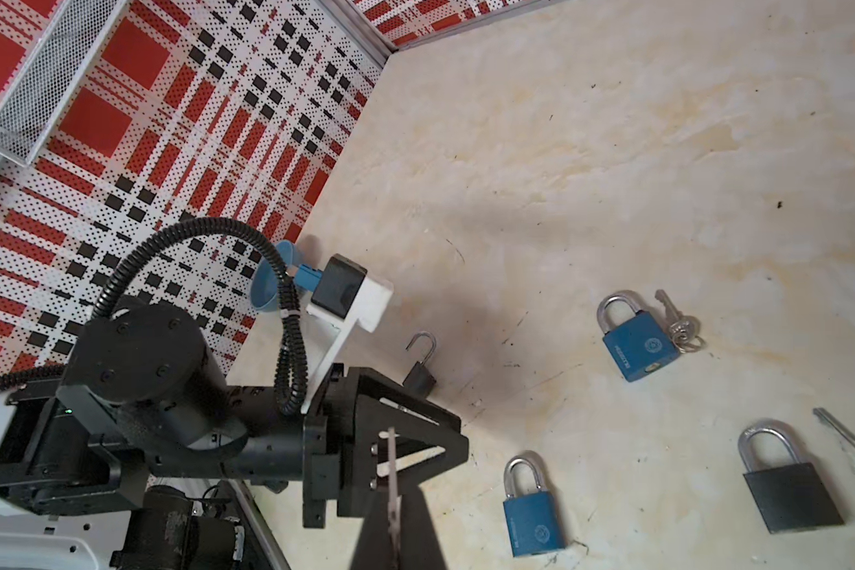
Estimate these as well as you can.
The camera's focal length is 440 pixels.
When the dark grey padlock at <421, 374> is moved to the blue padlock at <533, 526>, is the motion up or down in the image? down
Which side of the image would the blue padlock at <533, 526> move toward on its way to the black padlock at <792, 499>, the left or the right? right
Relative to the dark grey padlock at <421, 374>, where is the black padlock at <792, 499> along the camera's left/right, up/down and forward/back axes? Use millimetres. right 179, down 14, back 213
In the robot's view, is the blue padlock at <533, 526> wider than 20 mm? yes
